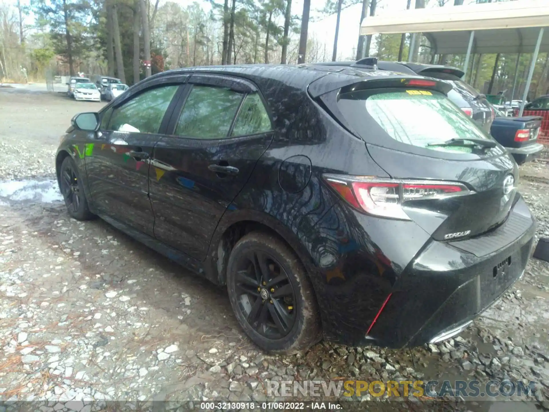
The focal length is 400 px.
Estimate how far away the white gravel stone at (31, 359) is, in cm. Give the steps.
Edge pixels: (21, 358), (39, 358)
Real size ≈ 10.9 cm
Size in pixels = 39 − 21 = 18 px
Depth = focal length × real size ÷ size in pixels = 400 × 10.9 ÷ 18 = 242.2 cm
